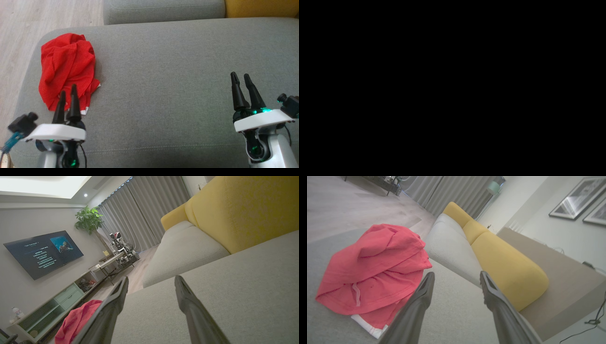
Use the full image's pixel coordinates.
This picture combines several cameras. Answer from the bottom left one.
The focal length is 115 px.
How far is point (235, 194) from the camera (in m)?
0.448
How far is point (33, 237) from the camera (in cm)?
214.8
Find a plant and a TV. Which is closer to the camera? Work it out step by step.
Plant: pixel (89, 219), depth ~ 323.4 cm
TV: pixel (42, 253), depth ~ 215.0 cm
Depths: 215.0 < 323.4
Answer: TV
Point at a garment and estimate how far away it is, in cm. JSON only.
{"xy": [77, 321], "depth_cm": 43.1}
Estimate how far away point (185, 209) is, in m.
2.335
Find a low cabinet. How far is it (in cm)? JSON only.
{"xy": [61, 302], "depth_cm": 191.6}
